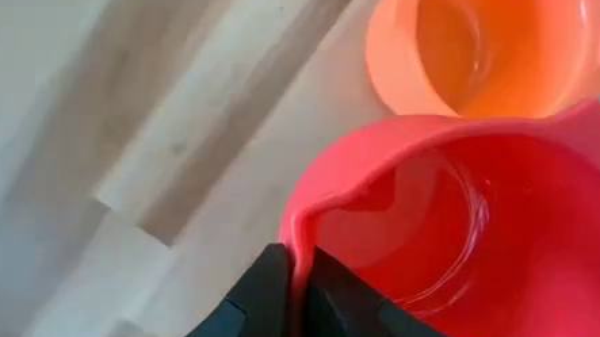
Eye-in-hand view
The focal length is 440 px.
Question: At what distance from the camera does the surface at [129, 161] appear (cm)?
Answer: 19.5

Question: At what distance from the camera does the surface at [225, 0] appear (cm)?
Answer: 20.5

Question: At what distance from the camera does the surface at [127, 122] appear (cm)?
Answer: 19.4

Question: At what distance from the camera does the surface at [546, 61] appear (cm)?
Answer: 21.4

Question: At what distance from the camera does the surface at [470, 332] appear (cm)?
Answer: 13.3

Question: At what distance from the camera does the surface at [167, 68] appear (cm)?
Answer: 19.8

